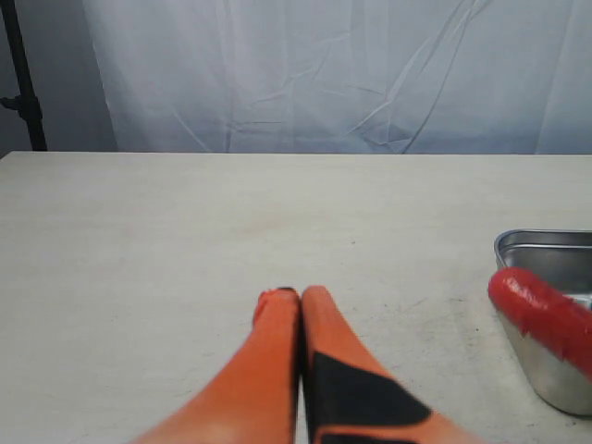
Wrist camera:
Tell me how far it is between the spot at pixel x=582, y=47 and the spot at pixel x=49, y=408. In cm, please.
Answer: 78.4 cm
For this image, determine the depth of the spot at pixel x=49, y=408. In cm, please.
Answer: 31.8 cm
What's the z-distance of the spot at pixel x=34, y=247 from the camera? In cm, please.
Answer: 48.2 cm
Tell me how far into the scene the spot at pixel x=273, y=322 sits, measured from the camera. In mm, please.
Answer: 95 mm
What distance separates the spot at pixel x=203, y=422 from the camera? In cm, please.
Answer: 6.2 cm
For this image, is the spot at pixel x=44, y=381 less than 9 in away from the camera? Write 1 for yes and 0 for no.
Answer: 0
